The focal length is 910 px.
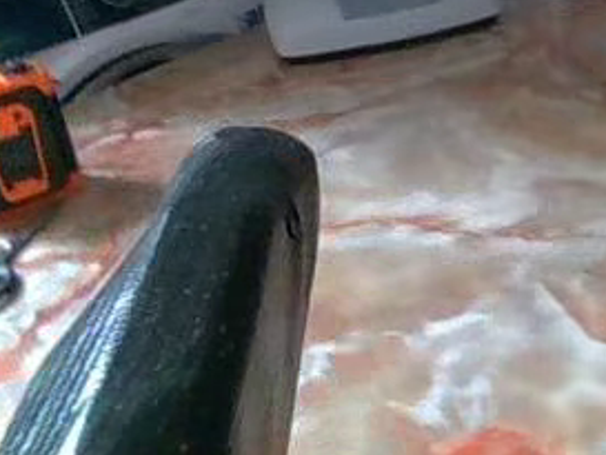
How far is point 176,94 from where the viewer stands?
82.7 cm

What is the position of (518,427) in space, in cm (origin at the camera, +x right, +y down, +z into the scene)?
(8.4, 7.7, 35.1)

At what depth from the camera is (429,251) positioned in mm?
482

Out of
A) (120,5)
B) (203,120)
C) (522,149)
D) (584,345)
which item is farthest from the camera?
(120,5)

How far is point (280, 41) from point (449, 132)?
0.880 ft

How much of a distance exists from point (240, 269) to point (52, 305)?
465 mm

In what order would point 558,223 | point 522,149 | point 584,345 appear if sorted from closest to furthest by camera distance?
1. point 584,345
2. point 558,223
3. point 522,149

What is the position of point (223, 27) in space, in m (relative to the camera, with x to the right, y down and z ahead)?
(-0.102, -0.255, 1.143)

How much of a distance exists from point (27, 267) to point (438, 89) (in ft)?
1.08

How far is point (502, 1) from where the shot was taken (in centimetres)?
90.2

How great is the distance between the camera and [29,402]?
0.220 ft

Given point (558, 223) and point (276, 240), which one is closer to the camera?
point (276, 240)

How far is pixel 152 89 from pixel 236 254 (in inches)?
31.30

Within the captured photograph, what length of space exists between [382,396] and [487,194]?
0.18 m

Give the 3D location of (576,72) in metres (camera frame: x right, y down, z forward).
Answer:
(0.213, -0.121, 0.677)

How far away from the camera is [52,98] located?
631mm

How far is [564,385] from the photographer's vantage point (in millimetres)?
367

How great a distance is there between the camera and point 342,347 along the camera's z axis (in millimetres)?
425

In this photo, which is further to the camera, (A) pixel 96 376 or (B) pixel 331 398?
(B) pixel 331 398

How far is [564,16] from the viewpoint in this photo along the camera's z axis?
81.6cm

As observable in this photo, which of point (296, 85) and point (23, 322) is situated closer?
point (23, 322)

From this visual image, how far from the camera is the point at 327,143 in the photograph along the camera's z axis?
643 mm

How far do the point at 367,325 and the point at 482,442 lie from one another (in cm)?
10.0
